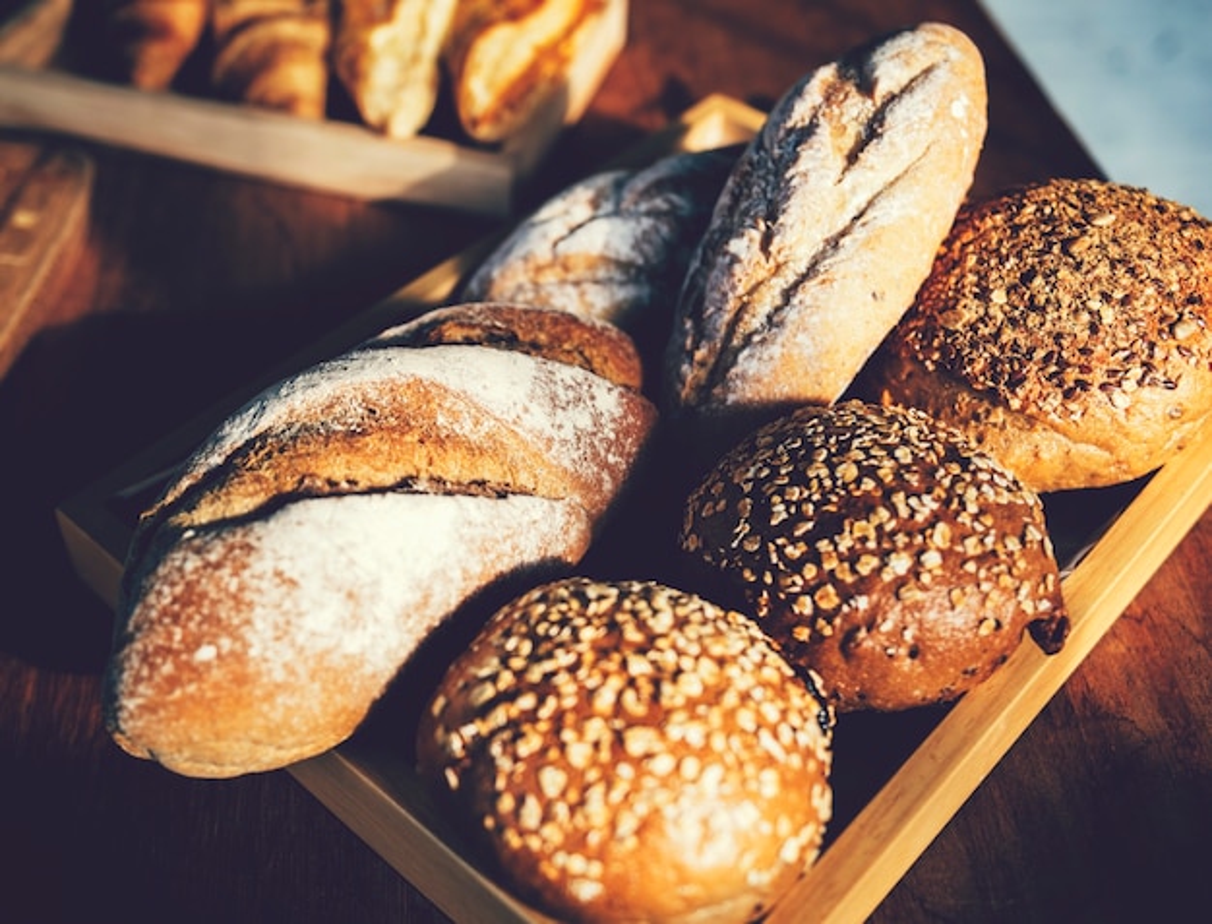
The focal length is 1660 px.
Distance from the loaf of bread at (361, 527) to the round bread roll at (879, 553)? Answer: approx 140 mm
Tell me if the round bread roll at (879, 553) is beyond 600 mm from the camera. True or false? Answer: false
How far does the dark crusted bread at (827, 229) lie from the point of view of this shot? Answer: The depth is 517 mm.
